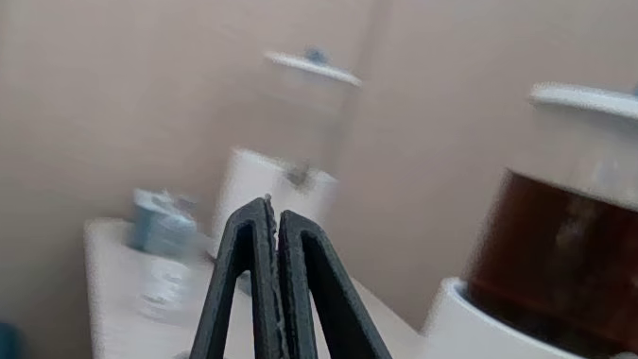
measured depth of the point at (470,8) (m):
1.64
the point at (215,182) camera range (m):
1.49
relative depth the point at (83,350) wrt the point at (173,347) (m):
0.62
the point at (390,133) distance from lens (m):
1.65
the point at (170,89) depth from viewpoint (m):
1.39
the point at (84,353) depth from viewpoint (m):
1.45
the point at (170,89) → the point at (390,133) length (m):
0.58
